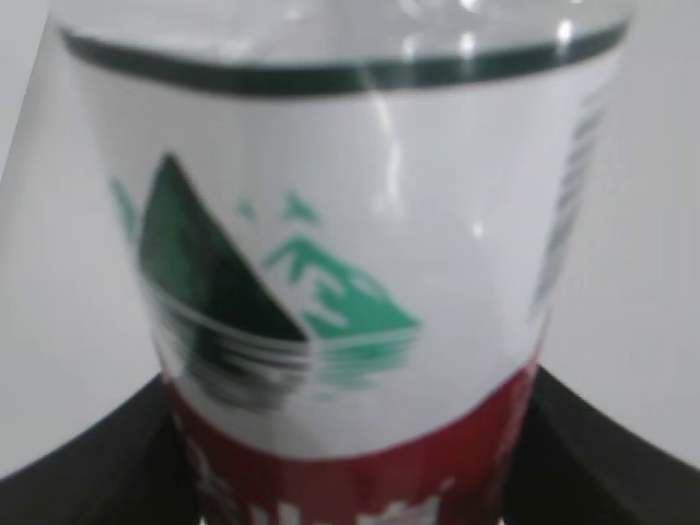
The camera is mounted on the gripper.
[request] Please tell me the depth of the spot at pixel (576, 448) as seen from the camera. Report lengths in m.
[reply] 0.08 m
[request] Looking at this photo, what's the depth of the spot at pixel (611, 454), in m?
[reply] 0.07 m
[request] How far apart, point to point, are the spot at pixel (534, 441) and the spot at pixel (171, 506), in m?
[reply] 0.06 m
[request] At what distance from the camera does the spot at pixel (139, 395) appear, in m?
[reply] 0.09 m
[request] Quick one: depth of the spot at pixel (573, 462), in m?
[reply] 0.08 m
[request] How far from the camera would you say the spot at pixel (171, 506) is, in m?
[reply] 0.09 m
